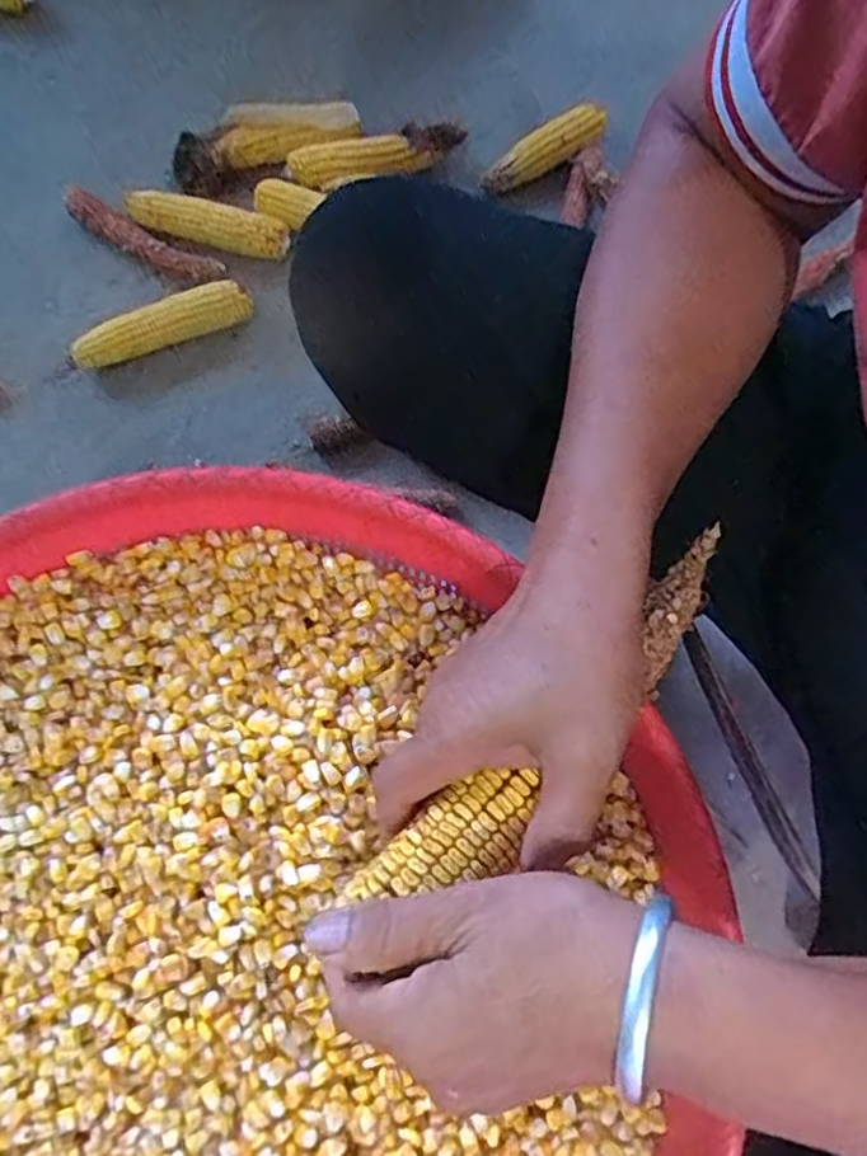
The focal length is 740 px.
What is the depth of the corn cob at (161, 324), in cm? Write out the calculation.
Endpoints: (69, 354), (249, 296)
Physical span ≈ 21.4 cm
Span in the image = √((249 - 69)² + (354 - 296)²) = 189 px
Depth = focal length · physical span / span in the image = 740 · 21.4 / 189 = 83.8 cm
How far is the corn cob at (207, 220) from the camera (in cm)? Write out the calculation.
Endpoints: (124, 202), (290, 243)
Physical span ≈ 19.9 cm
Span in the image = √((290 - 124)² + (243 - 202)²) = 171 px
Depth = focal length · physical span / span in the image = 740 · 19.9 / 171 = 86.1 cm
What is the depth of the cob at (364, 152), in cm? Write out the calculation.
Endpoints: (285, 171), (467, 134)
Physical span ≈ 22.8 cm
Span in the image = √((467 - 285)² + (171 - 134)²) = 186 px
Depth = focal length · physical span / span in the image = 740 · 22.8 / 186 = 90.7 cm
